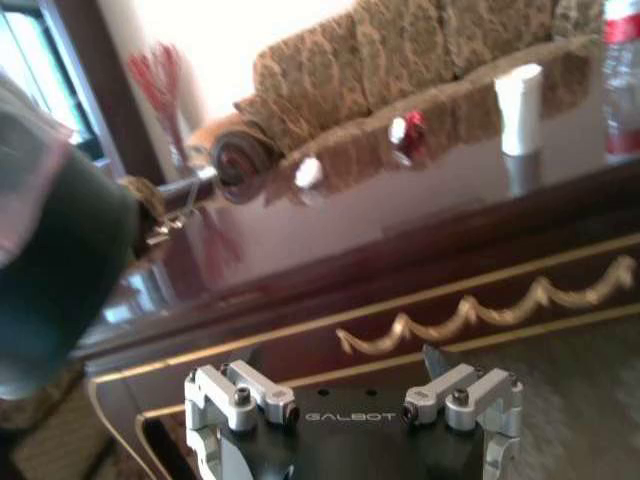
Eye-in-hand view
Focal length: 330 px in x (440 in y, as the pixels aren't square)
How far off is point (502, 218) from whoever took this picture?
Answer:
438 millimeters
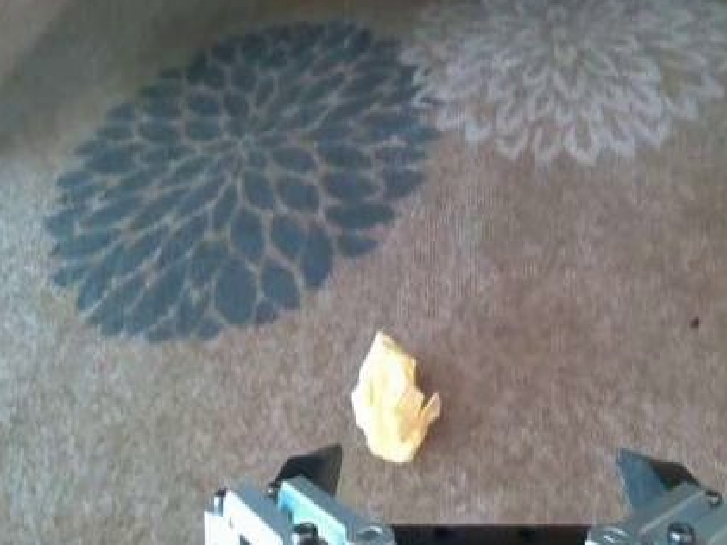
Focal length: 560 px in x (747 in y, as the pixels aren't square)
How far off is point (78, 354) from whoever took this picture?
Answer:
478 millimeters
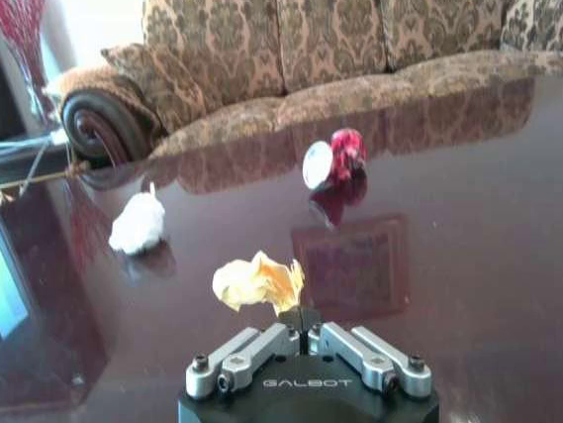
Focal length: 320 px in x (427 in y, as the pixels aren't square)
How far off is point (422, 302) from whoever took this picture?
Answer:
249 millimeters
